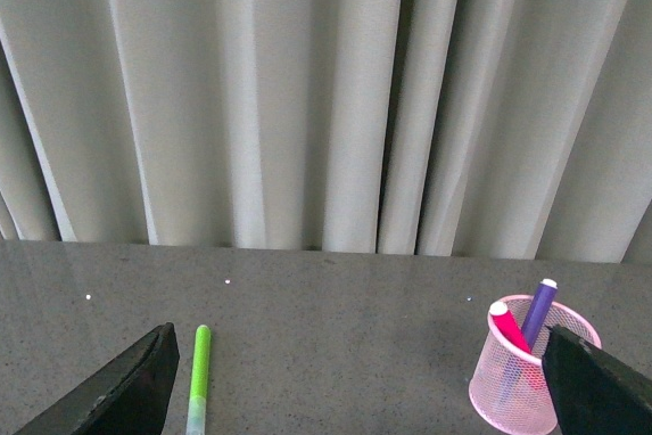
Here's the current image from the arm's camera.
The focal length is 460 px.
The lateral move that lines the hand up with the cup at (514, 384) is 16.0 cm right.
The tool-frame vertical offset from the gripper line to the cup at (514, 384) comes out to 22.0 cm down.
The cup at (514, 384) lies ahead of the gripper tips, along the gripper axis, by 19.4 cm.
